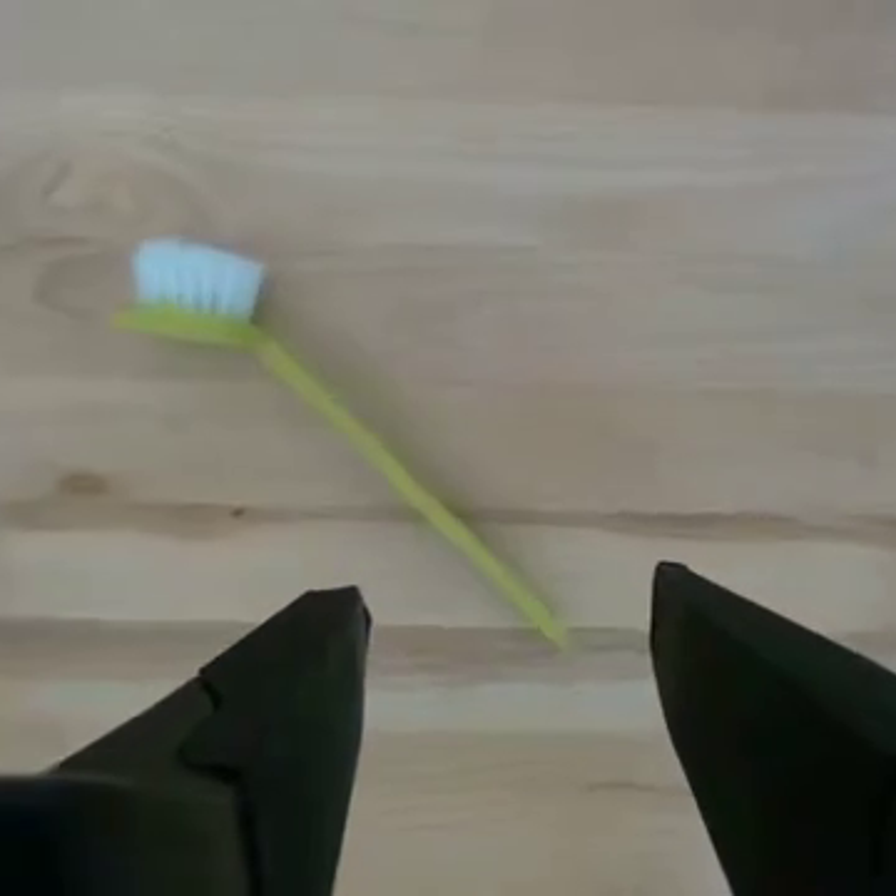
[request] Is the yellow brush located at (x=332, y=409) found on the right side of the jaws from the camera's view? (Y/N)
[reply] N
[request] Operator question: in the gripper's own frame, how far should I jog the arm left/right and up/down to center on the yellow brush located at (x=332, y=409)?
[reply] Shift 4.4 cm to the left and 2.9 cm down.
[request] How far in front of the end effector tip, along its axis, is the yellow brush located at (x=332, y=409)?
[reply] 18.5 cm from the fingertips.
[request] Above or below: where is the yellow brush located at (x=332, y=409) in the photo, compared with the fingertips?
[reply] In the photo, the yellow brush located at (x=332, y=409) is above the fingertips.
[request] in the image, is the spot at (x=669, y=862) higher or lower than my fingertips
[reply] In the image, the spot at (x=669, y=862) appears lower than the fingertips.
